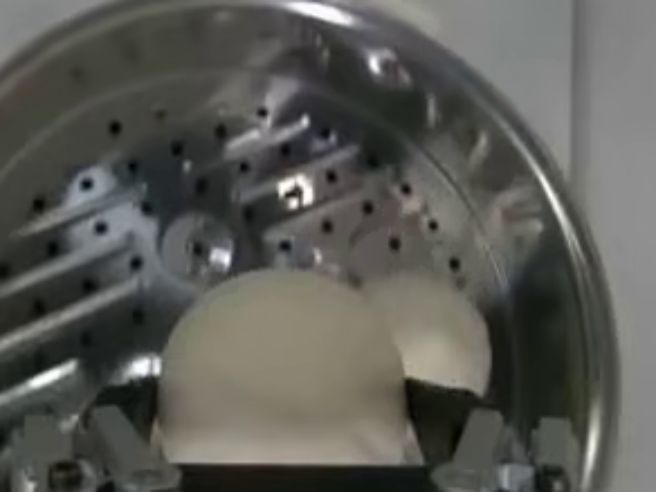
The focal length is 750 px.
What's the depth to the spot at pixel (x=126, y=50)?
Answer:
Approximately 32.9 cm.
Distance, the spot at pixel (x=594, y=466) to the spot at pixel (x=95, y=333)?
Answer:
I get 21.9 cm.
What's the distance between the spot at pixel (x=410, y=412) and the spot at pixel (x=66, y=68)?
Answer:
~20.0 cm
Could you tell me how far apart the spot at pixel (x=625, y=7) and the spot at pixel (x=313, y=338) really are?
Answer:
About 47.5 cm apart.
